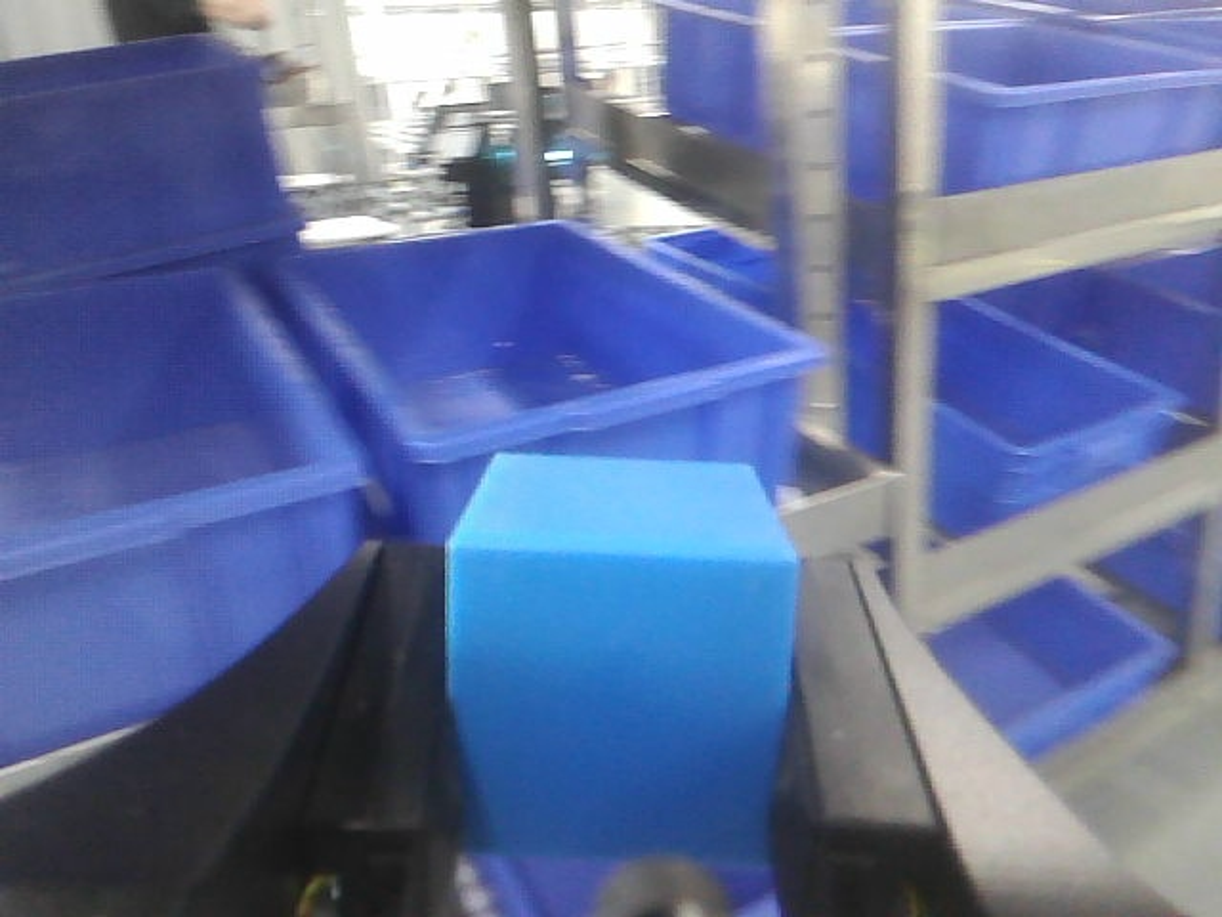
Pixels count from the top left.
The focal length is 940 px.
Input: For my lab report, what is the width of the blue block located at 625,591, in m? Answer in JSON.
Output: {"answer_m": 0.033}
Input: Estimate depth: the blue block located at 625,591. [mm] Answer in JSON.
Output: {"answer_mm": 90}
